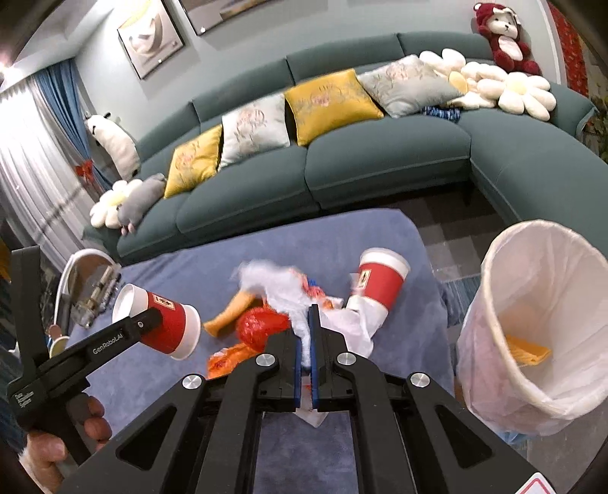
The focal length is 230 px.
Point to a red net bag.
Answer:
(260, 327)

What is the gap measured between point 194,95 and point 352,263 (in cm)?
173.2

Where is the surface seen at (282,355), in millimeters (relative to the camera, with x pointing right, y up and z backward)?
(-9, -39, -86)

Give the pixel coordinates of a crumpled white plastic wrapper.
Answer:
[281, 289]

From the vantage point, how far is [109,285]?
0.67 m

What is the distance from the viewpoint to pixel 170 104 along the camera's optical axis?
1.32m

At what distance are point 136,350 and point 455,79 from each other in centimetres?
176.3

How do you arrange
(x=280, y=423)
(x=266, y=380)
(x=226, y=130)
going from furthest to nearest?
(x=226, y=130) > (x=280, y=423) > (x=266, y=380)

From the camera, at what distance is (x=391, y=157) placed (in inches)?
30.76

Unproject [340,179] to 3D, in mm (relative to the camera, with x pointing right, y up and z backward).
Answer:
(131, 283, -858)

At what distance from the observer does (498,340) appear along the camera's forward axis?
135 mm

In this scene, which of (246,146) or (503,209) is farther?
(246,146)

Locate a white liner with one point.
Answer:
(532, 315)

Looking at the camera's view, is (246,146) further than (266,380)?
Yes

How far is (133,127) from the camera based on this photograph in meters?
1.43

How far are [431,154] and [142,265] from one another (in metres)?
1.12

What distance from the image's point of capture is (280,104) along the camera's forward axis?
3.654ft

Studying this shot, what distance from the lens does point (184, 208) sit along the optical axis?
1101mm

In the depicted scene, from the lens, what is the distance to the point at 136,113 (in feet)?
4.40

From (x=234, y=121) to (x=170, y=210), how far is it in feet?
2.03
